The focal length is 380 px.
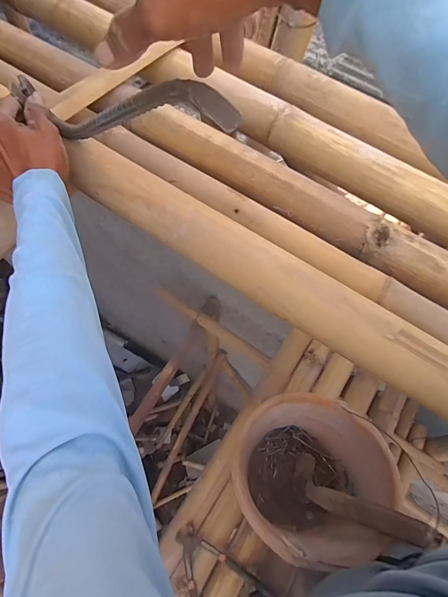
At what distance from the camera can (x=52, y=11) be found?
2.056 ft

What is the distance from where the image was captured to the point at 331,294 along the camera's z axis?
39.2cm

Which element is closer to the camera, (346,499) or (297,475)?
(346,499)

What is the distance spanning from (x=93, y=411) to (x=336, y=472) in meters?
0.641

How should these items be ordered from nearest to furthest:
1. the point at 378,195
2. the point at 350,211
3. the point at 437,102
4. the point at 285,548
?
the point at 437,102, the point at 350,211, the point at 378,195, the point at 285,548

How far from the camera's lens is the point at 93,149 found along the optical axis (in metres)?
0.451

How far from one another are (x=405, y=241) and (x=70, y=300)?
0.372 meters

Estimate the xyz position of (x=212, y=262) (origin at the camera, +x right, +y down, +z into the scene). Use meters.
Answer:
(-0.012, -0.041, 0.424)

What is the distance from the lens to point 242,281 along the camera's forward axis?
1.371 feet

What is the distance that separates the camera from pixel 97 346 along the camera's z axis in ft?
1.059

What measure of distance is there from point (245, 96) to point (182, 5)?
364 mm

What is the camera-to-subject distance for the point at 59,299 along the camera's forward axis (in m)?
0.313

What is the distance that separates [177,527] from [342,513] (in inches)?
12.90

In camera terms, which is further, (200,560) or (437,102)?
(200,560)

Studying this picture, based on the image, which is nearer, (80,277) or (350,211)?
(80,277)

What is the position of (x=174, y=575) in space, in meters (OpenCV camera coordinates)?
(-0.094, 0.527, 0.716)

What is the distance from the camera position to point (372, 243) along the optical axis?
0.450m

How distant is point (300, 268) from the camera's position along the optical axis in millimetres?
401

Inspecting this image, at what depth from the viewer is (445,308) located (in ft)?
1.433

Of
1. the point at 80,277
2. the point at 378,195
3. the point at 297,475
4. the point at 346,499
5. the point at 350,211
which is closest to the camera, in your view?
the point at 80,277

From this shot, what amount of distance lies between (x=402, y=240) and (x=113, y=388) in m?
0.359

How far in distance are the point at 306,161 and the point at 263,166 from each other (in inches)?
3.63

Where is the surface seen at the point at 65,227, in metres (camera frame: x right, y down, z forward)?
(-0.157, -0.071, 0.373)
